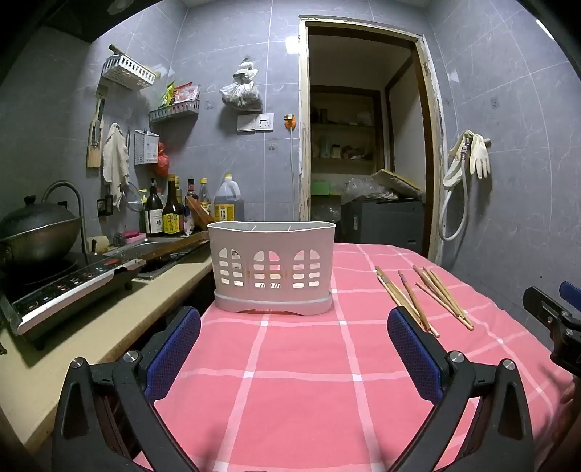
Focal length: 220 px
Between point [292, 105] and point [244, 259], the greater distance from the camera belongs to point [292, 105].
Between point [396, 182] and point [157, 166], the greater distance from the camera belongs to point [396, 182].
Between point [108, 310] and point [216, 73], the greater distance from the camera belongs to point [216, 73].
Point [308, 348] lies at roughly 9.2 inches from the camera.
